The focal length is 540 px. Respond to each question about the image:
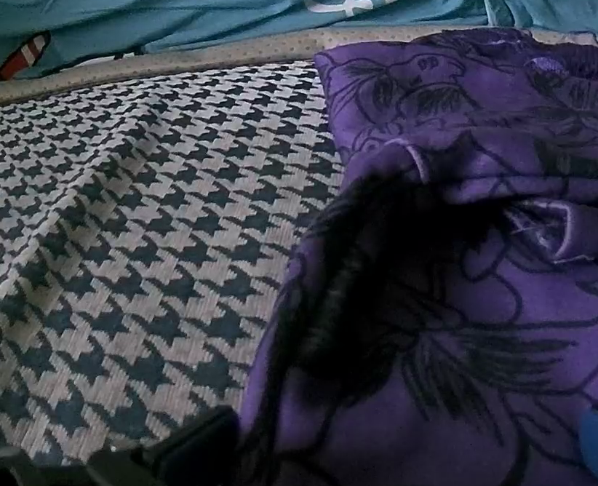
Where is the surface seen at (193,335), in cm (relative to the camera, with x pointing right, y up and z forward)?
(-3.8, -3.2, 19.2)

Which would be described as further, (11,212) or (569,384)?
(11,212)

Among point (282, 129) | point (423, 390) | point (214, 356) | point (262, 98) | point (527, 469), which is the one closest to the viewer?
point (527, 469)

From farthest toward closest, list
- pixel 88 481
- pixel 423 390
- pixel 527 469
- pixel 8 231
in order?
pixel 8 231, pixel 423 390, pixel 527 469, pixel 88 481

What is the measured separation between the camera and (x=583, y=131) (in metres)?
0.24

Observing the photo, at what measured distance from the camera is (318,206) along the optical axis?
0.814 ft

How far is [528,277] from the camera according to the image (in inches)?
6.93

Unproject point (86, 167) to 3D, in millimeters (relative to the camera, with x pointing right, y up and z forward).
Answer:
(-125, 44, 299)

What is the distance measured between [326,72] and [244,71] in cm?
12.0

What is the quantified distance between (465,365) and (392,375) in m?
0.02

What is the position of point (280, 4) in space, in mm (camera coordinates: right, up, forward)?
(-24, 205, 442)

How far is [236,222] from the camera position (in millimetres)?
248

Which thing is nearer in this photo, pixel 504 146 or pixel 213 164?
pixel 504 146

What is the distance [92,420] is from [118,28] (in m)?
0.41

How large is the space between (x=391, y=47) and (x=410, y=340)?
20.8 centimetres

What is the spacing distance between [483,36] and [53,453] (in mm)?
337

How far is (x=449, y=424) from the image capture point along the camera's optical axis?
0.14 m

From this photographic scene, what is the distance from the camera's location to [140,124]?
1.113 ft

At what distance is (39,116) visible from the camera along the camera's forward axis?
404mm

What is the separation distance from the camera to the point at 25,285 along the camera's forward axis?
216 mm

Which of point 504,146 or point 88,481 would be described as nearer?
point 88,481

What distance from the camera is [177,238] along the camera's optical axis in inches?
9.60

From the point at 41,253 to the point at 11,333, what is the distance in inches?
1.92
